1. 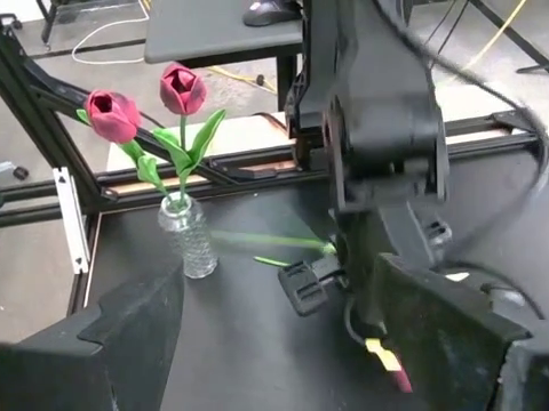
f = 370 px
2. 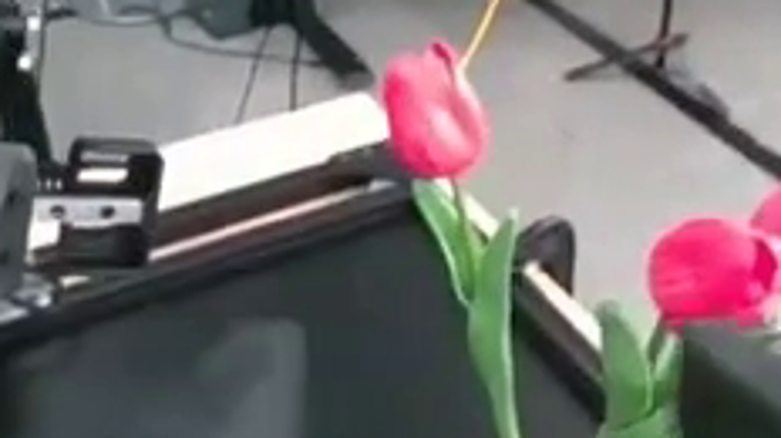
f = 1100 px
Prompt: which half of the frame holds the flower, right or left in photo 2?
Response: right

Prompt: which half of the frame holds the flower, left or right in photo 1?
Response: left

